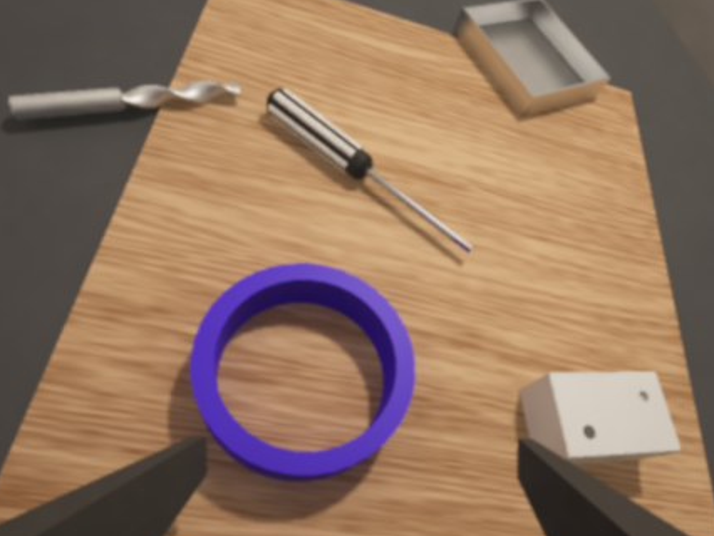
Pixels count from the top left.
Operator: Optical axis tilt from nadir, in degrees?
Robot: 33
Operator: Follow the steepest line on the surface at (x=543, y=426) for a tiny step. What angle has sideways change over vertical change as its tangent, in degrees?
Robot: 0
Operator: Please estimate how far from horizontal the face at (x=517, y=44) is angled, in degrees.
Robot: 0
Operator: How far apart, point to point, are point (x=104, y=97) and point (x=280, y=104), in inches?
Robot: 4
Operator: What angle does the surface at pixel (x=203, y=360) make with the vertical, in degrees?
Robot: 90
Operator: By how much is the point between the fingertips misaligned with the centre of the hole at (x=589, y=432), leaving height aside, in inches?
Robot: 4
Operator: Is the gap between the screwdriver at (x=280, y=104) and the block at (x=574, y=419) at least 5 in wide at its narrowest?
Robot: No.
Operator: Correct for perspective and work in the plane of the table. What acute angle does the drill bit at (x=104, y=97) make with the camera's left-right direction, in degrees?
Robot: 22
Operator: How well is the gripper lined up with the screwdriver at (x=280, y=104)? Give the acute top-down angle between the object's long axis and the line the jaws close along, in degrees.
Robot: 36
